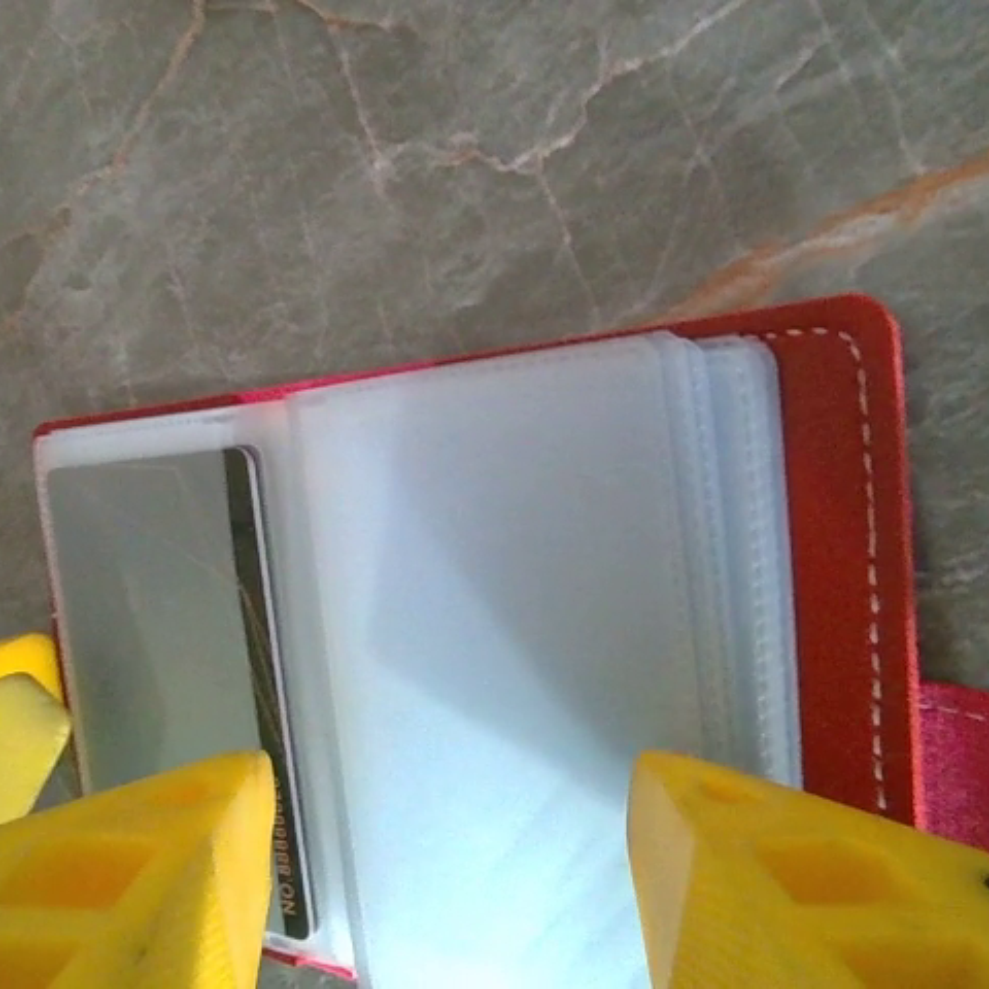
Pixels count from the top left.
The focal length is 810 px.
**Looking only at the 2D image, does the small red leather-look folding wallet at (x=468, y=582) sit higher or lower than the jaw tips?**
Higher

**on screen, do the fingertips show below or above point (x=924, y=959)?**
Above

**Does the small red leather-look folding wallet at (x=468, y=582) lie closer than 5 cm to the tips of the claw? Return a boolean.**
True

